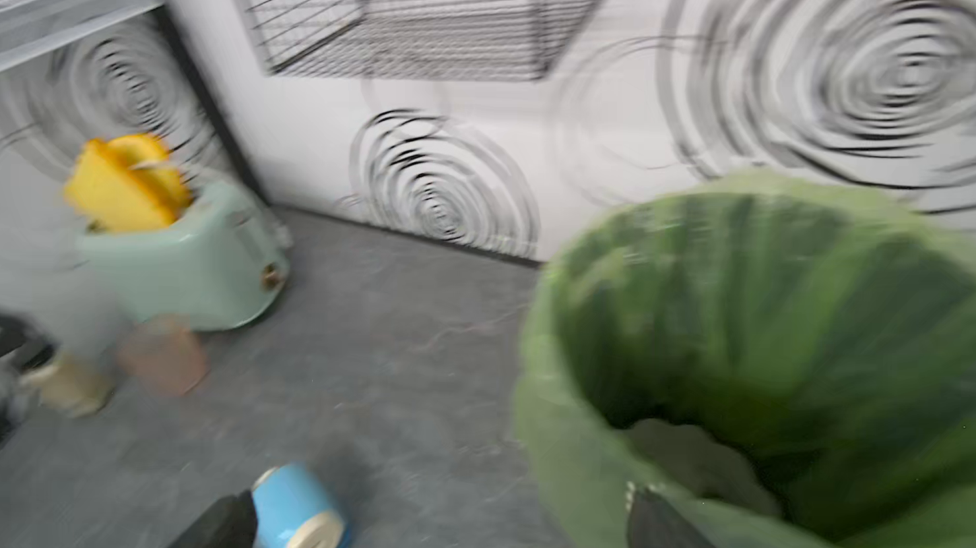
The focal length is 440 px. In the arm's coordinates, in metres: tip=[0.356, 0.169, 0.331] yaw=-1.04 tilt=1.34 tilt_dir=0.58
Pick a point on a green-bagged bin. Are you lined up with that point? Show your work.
Green-bagged bin: pixel (780, 348)
Where the gripper would land, going straight down: below the image
Error right in the image ≈ 0.186 m
Error up in the image ≈ 0.146 m
Image right, in the arm's axes = (cos(yaw), sin(yaw)) = (cos(-1.04), sin(-1.04)) = (0.506, -0.862)
Image up, in the arm's axes = (-sin(yaw), cos(yaw)) = (0.862, 0.506)
Move = error right × image right + error up × image up = 0.186 × (0.506, -0.862) + 0.146 × (0.862, 0.506) = (0.220, -0.086) m
Goal = tip + move = (0.356, 0.169) + (0.220, -0.086) = (0.576, 0.083) m
Distance to move = √(0.220² + (-0.086)²) = 0.236 m
Lined up (within 0.02 m)? 0.236 ≥ 0.02, so no
